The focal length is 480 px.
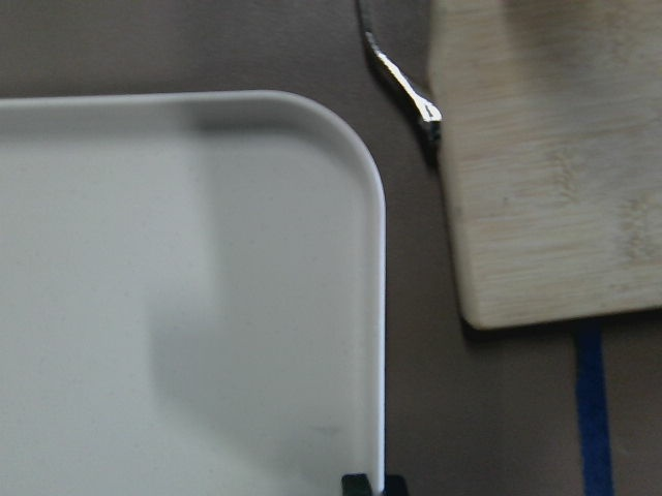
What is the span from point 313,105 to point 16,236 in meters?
0.111

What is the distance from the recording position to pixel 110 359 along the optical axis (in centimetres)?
16.4

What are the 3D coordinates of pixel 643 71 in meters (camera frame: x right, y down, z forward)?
(0.089, -0.050, 0.137)

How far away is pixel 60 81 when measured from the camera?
16.0 centimetres

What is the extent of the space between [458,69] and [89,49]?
4.73 inches

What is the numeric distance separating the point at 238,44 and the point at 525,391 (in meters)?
0.150

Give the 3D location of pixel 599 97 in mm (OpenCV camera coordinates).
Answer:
(77, -43, 138)

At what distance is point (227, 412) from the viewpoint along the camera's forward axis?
16.3 cm

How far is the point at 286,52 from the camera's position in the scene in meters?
0.156

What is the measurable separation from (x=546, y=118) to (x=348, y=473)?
0.130 m

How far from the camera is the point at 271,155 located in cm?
15.9

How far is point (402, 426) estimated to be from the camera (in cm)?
16.4

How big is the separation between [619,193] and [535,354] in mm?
58

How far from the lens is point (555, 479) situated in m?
0.163

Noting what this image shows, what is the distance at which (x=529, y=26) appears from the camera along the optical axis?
0.449 feet

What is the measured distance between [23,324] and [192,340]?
6.0cm

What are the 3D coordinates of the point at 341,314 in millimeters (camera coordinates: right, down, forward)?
(3, 23, 160)

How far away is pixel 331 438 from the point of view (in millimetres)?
162
